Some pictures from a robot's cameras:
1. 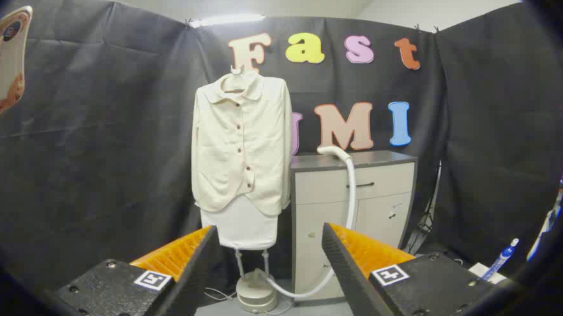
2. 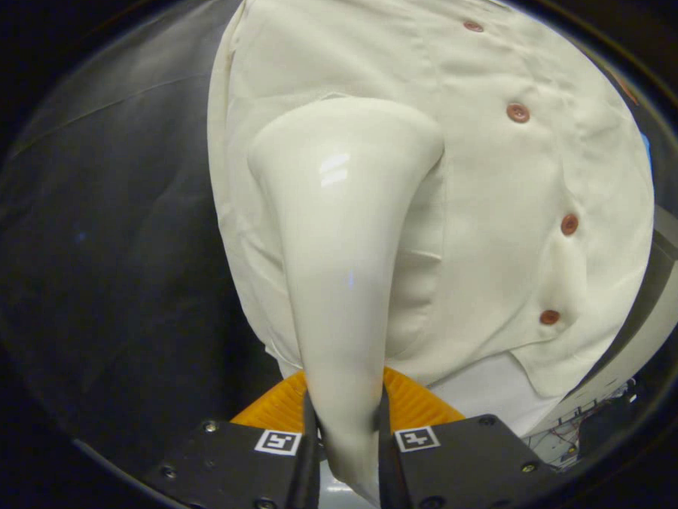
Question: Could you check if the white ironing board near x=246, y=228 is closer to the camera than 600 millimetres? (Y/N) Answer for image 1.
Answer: N

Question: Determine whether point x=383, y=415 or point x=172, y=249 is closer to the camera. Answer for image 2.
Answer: Point x=383, y=415

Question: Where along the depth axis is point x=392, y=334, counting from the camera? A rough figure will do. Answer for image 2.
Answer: Roughly 186 millimetres

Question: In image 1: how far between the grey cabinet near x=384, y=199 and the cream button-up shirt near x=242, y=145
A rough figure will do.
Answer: Roughly 648 millimetres

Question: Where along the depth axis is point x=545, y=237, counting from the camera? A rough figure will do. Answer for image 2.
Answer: Roughly 120 millimetres

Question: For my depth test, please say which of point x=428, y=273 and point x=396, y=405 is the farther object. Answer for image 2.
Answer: Point x=428, y=273

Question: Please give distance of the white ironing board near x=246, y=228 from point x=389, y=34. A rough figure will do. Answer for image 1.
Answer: Roughly 1600 millimetres

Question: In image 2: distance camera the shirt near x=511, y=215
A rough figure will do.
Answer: Roughly 124 millimetres

